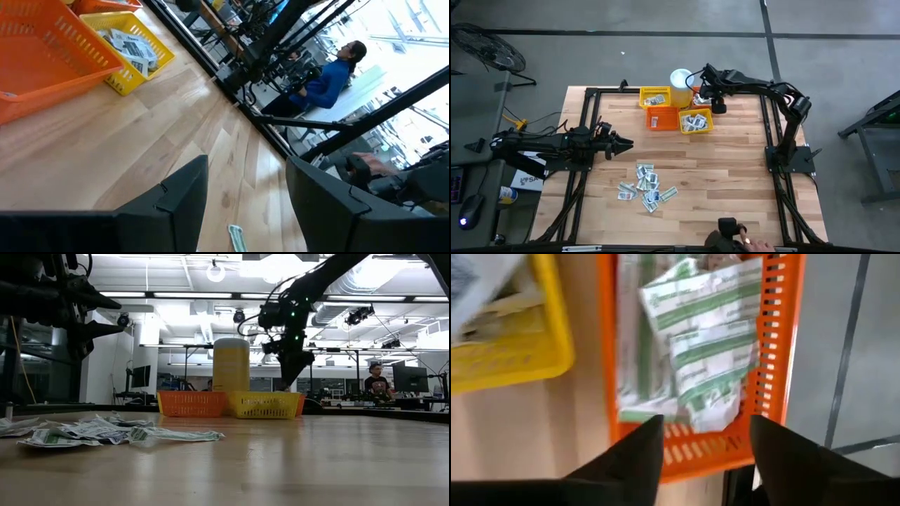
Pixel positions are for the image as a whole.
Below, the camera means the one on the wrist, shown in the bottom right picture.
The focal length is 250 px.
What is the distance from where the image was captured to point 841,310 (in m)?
1.235

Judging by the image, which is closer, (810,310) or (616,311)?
(616,311)

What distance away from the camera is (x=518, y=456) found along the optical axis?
17.1 cm

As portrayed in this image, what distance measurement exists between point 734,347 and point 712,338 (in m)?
0.017

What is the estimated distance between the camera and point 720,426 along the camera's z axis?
6.37 inches

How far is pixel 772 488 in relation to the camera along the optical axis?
82 mm

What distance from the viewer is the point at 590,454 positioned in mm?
187

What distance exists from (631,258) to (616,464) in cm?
9.7

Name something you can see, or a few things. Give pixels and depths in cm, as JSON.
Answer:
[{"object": "orange basket", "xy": [780, 358], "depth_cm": 15.9}]

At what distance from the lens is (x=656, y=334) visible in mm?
123

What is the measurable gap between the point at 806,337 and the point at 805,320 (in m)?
0.089

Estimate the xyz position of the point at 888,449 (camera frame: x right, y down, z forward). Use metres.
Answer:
(1.610, 0.526, 1.801)

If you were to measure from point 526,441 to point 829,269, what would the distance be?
4.581 feet

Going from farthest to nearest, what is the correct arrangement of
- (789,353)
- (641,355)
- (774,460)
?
(789,353)
(641,355)
(774,460)

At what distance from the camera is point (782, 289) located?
15.1 centimetres

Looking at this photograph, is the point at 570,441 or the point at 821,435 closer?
the point at 570,441

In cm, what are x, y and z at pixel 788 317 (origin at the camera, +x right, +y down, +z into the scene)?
(7.0, -3.8, 15.0)

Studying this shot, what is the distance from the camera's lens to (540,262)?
103 mm
